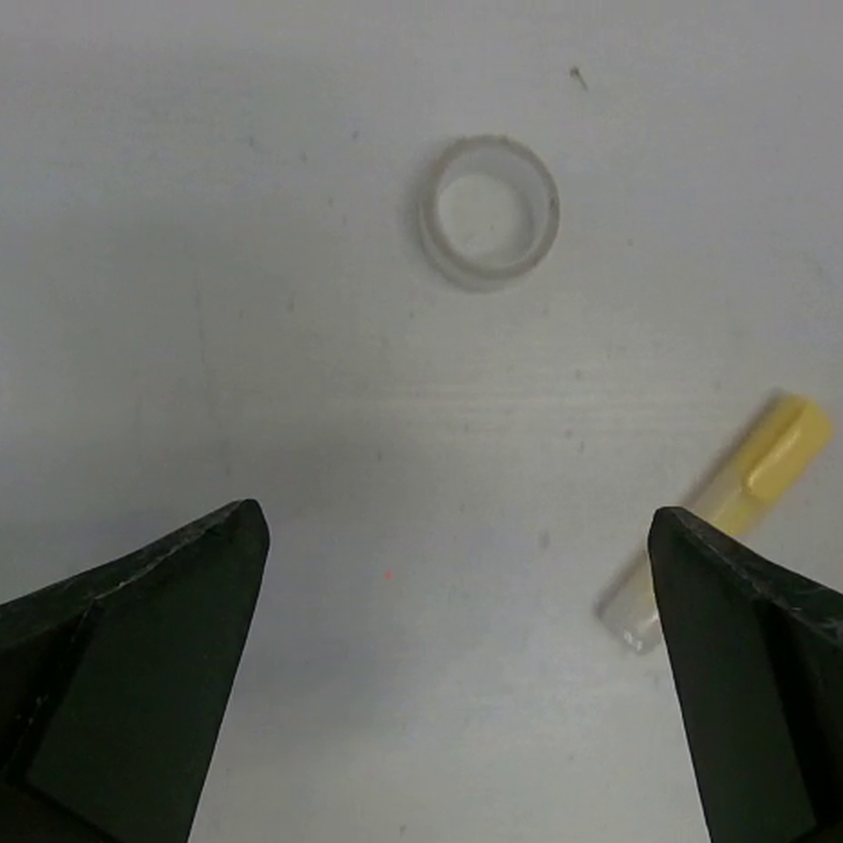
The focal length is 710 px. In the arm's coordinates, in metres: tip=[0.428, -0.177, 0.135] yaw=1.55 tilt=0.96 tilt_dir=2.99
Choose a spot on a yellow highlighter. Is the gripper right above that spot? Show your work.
Yellow highlighter: at (793, 433)
Where the gripper would land: (409, 505)
Gap right in the image ≈ 0.142 m
Gap up in the image ≈ 0.028 m
Image right, in the arm's axes = (cos(yaw), sin(yaw)) = (cos(1.55), sin(1.55)) = (0.021, 1.000)
Image up, in the arm's axes = (-sin(yaw), cos(yaw)) = (-1.000, 0.021)
Move = gap right × image right + gap up × image up = 0.142 × (0.021, 1.000) + 0.028 × (-1.000, 0.021) = (-0.025, 0.143) m
New position = tip + move = (0.428, -0.177) + (-0.025, 0.143) = (0.403, -0.034) m
Length of the move = √((-0.025)² + 0.143²) = 0.145 m
Lined up (within 0.02 m)? 0.145 ≥ 0.02, so no
